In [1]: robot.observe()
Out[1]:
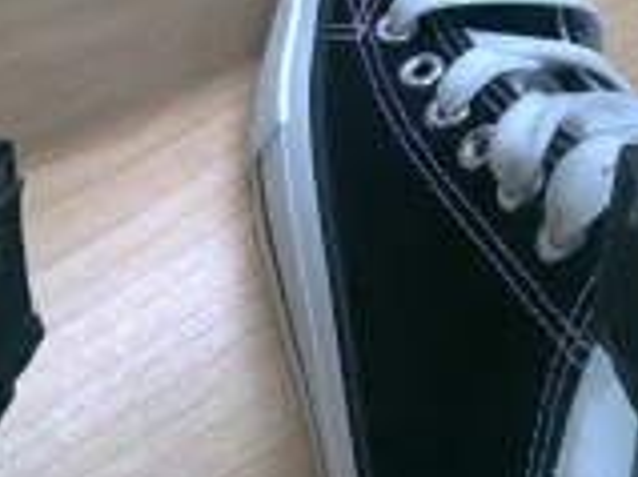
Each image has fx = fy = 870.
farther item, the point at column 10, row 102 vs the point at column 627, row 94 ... the point at column 10, row 102
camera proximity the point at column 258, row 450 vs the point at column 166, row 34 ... the point at column 258, row 450
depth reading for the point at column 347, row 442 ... 168mm
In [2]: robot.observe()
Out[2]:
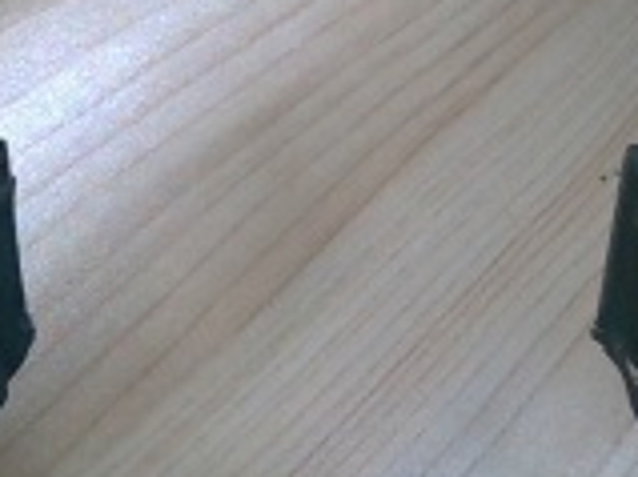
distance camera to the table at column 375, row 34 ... 180mm
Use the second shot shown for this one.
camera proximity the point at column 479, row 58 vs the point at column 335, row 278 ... the point at column 335, row 278
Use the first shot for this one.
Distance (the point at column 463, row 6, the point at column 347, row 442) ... 101mm
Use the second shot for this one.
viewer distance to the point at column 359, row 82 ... 174mm
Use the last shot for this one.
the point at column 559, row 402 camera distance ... 169mm
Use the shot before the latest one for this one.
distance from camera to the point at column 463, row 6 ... 200mm
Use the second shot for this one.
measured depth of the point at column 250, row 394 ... 143mm
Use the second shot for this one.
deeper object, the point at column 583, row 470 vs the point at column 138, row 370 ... the point at column 583, row 470
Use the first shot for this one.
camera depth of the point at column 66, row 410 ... 177mm
